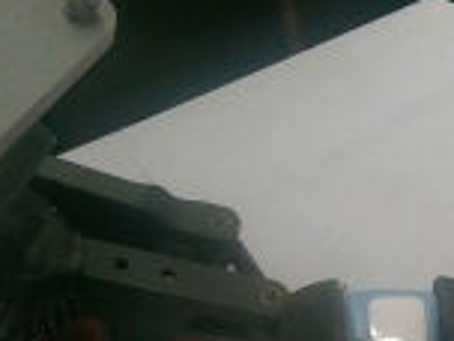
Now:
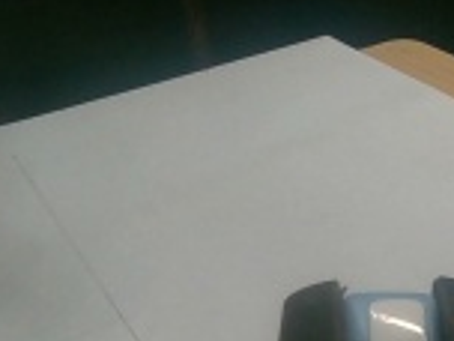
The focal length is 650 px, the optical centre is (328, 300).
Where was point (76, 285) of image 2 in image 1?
hidden
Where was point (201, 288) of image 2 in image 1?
[335, 273]
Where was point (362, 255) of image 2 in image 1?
out of view
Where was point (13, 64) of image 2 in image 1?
[119, 75]
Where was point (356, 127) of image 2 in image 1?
out of view
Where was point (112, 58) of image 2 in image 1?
[210, 56]
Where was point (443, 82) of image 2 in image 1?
out of view
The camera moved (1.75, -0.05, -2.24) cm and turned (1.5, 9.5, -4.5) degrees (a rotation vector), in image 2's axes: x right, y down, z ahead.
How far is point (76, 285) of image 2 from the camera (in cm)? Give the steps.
Match in image 1: hidden, so can't triangulate
Depth ≈ 33.3 cm
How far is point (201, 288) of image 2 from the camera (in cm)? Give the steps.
Match in image 1: (335, 273)
Lens distortion: small
Corrected for the turn = (335, 273) rotated by (-1.5, -9.5, 4.5) degrees = (228, 286)
Shift in x = 228 - 201 = 27 px
Pixels from centre = 228 - 328 = -100 px
Depth = (focal length * move right - pixels from centre * move ahead) / shift = (650 * 1.75 - (-100) * (-2.24)) / 27 = (1137.5 - 224) / 27 = 913.5 / 27 = 33.8 cm
